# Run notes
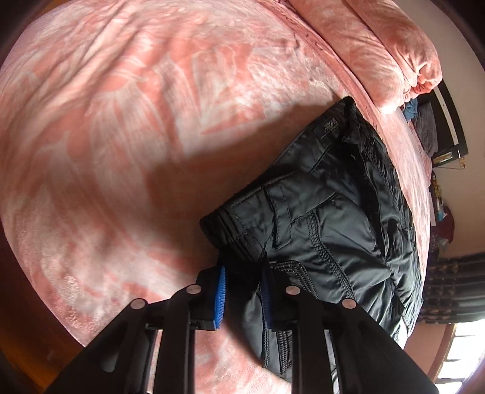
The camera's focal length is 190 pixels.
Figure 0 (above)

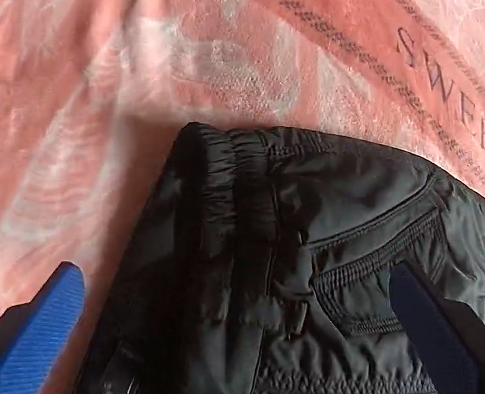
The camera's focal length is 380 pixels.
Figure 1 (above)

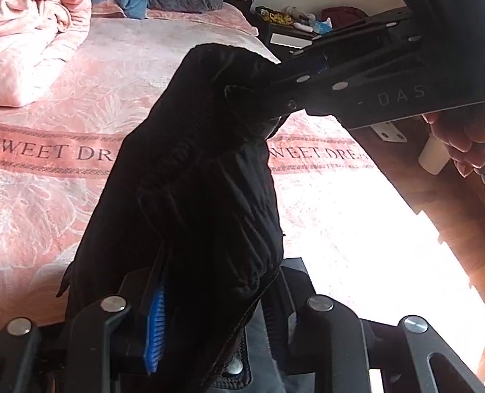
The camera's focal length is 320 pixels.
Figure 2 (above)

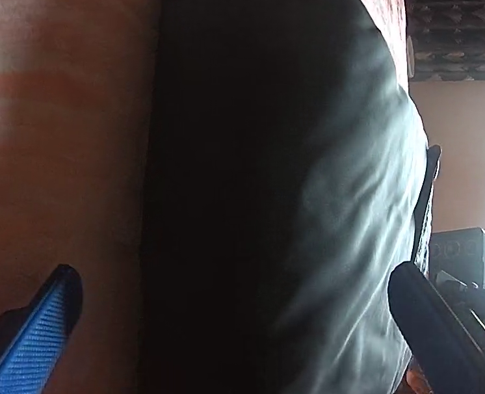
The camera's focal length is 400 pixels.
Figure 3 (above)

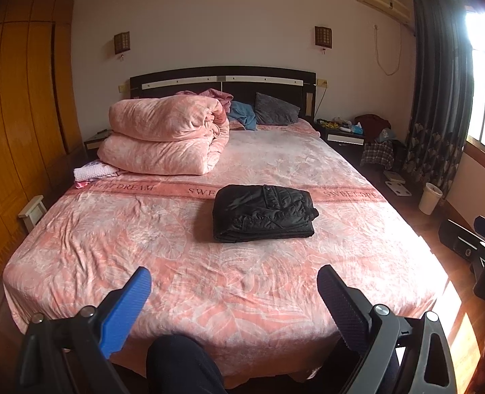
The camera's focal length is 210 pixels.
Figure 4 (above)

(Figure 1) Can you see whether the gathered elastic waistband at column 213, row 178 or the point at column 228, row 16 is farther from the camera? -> The point at column 228, row 16
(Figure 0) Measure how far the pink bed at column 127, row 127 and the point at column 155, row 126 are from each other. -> 0.9 inches
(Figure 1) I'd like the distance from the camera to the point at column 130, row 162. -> 7.1 inches
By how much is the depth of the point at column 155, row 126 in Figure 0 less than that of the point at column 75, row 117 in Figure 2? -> 20.4 inches
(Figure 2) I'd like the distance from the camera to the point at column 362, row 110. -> 4.8 inches
